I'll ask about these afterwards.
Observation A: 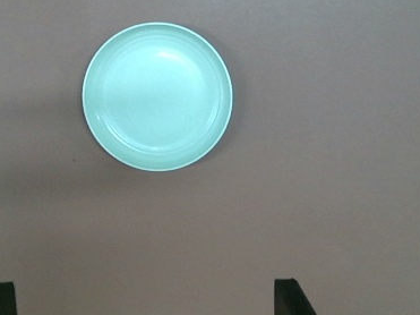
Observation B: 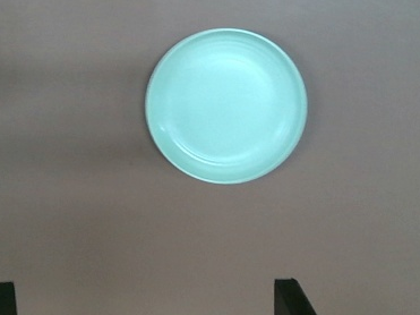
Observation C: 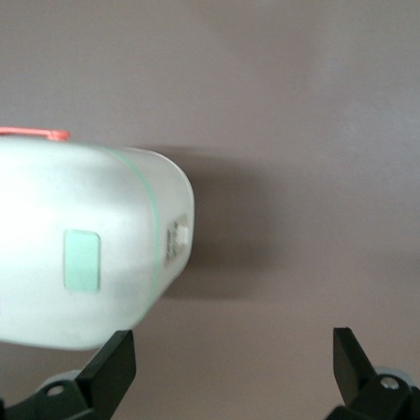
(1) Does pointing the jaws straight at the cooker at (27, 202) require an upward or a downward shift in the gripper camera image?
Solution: Up.
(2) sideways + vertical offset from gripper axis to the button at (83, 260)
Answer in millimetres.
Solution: Left by 114 mm and up by 8 mm.
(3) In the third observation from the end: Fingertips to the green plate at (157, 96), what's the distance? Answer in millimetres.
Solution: Approx. 443 mm.
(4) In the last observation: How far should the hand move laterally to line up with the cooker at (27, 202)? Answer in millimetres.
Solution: Left by 151 mm.
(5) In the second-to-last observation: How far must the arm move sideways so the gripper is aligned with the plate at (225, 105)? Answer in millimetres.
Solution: Right by 70 mm.
